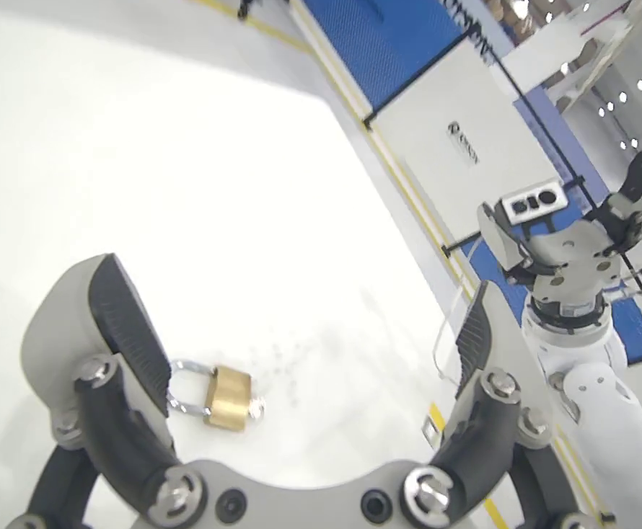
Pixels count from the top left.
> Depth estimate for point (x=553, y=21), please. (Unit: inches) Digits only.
166.2
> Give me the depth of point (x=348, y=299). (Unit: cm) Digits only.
47.7
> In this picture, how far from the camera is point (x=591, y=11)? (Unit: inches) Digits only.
159.6
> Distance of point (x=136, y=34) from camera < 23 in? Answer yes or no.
no
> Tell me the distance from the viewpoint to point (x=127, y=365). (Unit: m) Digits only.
0.083
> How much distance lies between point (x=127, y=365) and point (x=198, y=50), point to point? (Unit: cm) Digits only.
208.5
